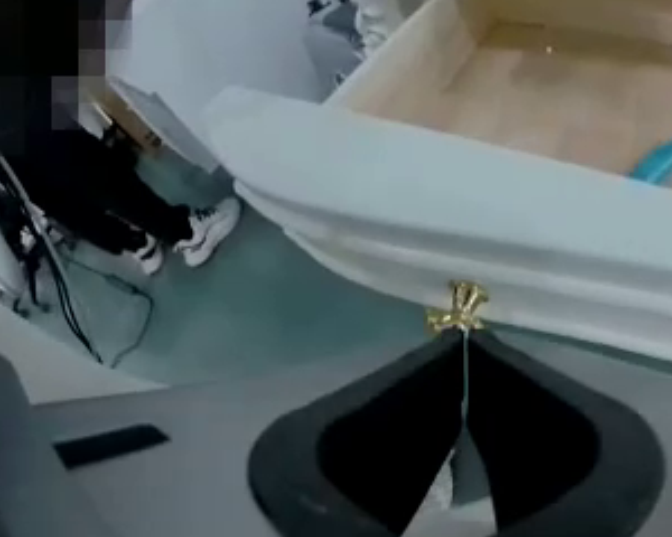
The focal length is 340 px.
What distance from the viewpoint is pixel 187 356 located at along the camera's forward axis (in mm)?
1240

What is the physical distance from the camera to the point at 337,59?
646 millimetres

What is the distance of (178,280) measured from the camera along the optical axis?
1391 millimetres

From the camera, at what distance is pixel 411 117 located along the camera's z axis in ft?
0.80

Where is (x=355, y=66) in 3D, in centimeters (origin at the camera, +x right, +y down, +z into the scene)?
(1.6, -40.4, 62.0)

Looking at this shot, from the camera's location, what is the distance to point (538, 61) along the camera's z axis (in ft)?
0.72

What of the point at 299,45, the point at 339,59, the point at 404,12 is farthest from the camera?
the point at 299,45

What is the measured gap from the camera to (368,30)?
0.34m

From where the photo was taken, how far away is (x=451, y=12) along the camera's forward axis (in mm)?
221

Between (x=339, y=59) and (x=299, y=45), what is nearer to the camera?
(x=339, y=59)

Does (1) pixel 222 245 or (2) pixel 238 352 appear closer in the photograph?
(2) pixel 238 352

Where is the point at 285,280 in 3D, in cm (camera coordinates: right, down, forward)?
(-15.6, 3.9, 112.9)

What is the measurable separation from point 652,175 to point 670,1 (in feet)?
0.58

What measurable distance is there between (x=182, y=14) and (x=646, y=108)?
0.88m

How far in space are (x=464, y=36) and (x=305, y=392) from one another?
0.89 metres

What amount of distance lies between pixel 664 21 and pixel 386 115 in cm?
26.6

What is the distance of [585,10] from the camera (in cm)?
18.7

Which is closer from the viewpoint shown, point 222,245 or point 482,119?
point 482,119

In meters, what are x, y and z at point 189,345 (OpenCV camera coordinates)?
(-0.505, 0.273, 1.250)

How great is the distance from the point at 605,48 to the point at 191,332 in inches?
53.74

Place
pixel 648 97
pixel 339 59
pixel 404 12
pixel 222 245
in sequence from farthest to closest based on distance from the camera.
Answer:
pixel 222 245 > pixel 339 59 > pixel 404 12 > pixel 648 97

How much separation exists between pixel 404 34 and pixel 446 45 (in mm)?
58

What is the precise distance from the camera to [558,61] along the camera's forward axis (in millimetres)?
209
